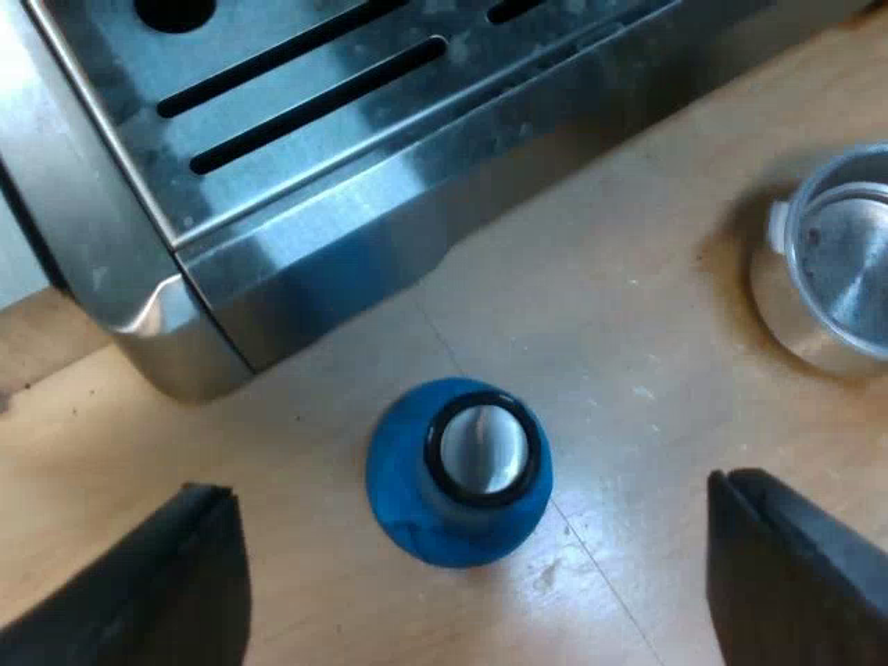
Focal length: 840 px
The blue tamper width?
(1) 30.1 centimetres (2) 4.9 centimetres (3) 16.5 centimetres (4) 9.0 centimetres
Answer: (2)
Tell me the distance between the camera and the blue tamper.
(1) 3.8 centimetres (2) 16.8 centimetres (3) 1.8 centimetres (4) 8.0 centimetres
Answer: (2)
